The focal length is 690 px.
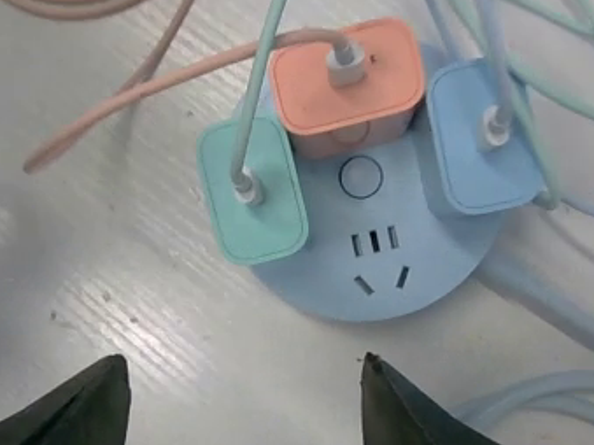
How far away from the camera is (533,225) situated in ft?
0.850

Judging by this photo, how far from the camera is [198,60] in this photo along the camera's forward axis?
26.9cm

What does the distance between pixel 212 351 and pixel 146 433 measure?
0.142ft

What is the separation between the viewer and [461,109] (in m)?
0.194

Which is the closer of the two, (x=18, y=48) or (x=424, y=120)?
(x=424, y=120)

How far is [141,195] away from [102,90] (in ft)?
0.143

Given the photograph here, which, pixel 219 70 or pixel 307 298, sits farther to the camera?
pixel 219 70

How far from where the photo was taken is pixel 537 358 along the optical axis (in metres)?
0.257

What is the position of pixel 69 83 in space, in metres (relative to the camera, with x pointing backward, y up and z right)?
(-0.272, 0.054, -0.089)

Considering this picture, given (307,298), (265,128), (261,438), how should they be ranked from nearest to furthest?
(265,128), (307,298), (261,438)

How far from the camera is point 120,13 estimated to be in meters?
0.271

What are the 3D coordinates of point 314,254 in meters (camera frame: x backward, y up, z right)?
(-0.240, -0.012, 0.006)

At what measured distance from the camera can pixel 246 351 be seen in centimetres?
26.4

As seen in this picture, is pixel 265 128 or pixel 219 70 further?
pixel 219 70

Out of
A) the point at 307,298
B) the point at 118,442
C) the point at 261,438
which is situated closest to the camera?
the point at 118,442

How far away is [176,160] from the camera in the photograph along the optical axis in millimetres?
268

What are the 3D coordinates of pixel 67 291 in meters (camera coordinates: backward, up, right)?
(-0.269, -0.028, -0.092)

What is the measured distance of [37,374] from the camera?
0.883ft

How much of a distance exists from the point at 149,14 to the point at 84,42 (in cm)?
2.8

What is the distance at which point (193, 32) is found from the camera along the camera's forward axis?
269mm

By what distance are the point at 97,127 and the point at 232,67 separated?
5.7 cm

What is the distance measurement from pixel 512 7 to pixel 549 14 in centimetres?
1.3

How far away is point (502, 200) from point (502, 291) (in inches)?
3.04
